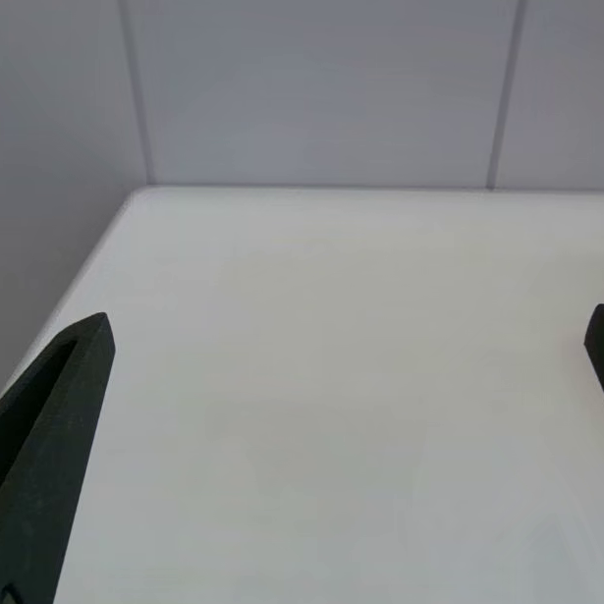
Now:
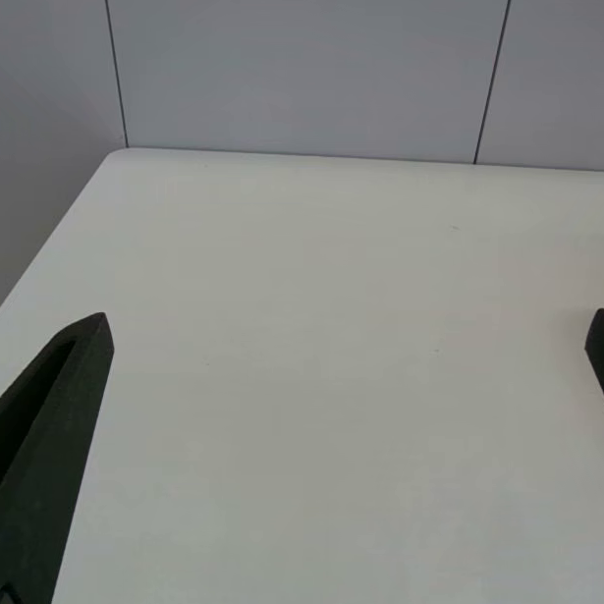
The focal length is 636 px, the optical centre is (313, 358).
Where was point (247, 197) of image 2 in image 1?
[268, 231]
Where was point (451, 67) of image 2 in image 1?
[462, 99]
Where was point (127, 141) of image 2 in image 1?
[151, 178]
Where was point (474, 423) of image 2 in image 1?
[493, 447]
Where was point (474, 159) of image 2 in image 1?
[490, 185]
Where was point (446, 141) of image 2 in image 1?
[460, 169]
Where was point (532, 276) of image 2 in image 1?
[548, 300]
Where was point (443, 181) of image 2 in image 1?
[458, 208]
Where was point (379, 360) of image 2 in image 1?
[398, 387]
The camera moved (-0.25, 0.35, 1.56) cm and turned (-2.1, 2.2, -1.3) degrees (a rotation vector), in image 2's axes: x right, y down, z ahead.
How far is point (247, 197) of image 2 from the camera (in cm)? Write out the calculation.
Same point in image 1: (268, 231)
Lens distortion: small
With the camera's turn undone = (268, 231) rotated by (2.1, -2.2, 1.3) degrees = (246, 205)
Parallax in y = 205 − 197 = 8 px, too small to triangulate
Estimated depth ≈ 60.5 cm
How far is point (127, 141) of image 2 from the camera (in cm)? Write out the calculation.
Same point in image 1: (151, 178)
Lens distortion: small
With the camera's turn undone = (151, 178) rotated by (2.1, -2.2, 1.3) degrees = (127, 146)
Parallax in y = 146 − 141 = 5 px, too small to triangulate
Estimated depth ≈ 68.5 cm
